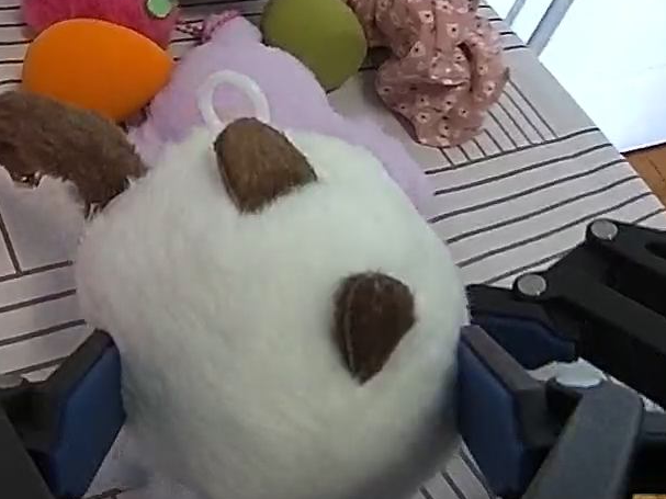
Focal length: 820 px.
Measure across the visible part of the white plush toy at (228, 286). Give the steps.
Real size ≈ 5.6 cm
Endpoints: (117, 344), (405, 196)
Size in pixels = √((405 − 117)² + (344 − 196)²) = 324 px
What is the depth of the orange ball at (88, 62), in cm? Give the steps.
Real size ≈ 4.6 cm
Endpoints: (32, 43), (162, 88)
Size in pixels = √((162 − 32)² + (88 − 43)²) = 138 px
Depth = focal length × real size ÷ size in pixels = 820 × 4.6 ÷ 138 = 27.3 cm
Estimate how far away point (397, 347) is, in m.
0.13
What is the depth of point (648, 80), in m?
1.22
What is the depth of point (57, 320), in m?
0.23
